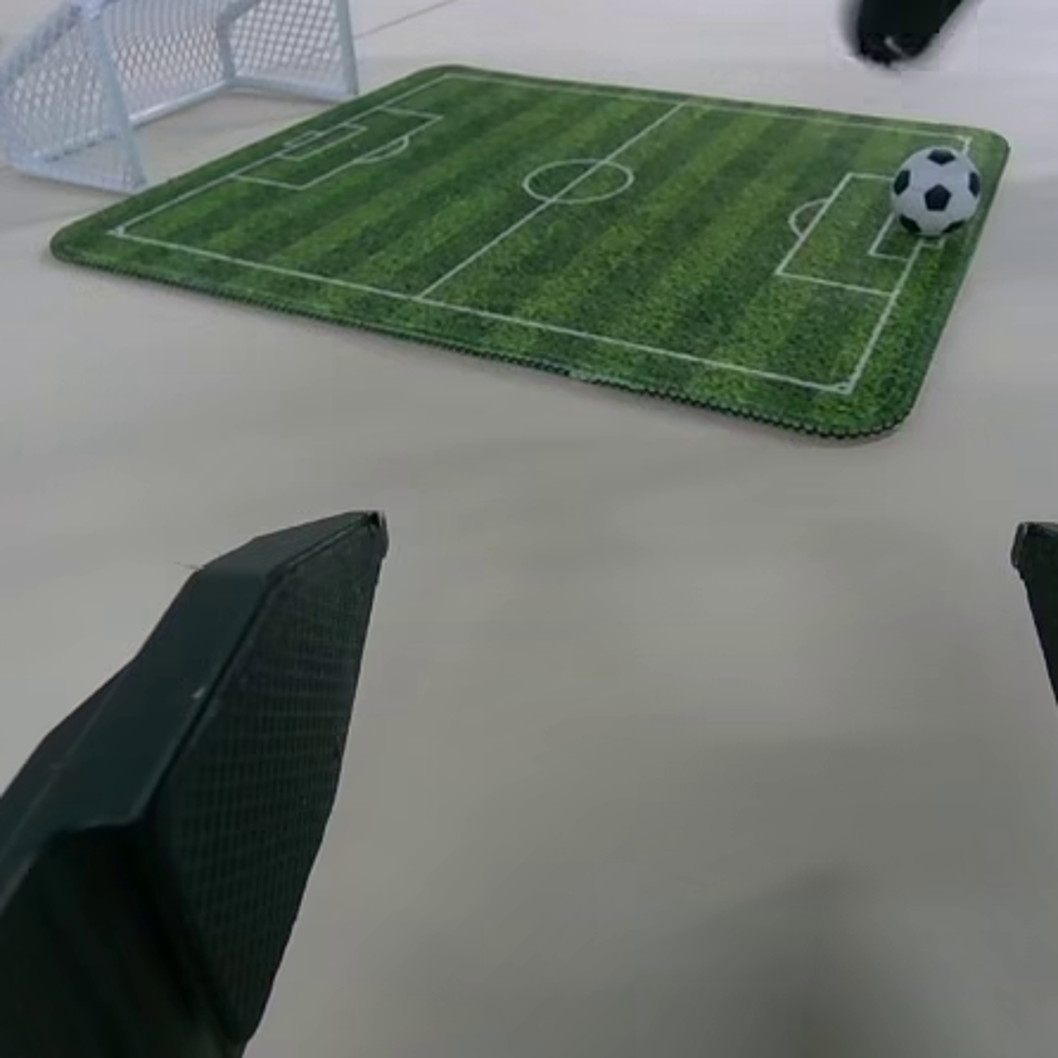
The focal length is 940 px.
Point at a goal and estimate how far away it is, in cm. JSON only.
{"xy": [100, 67], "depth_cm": 25.7}
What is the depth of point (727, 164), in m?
0.29
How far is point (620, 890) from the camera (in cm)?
10.5
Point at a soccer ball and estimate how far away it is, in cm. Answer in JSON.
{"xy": [938, 186], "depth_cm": 24.0}
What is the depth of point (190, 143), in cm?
31.8
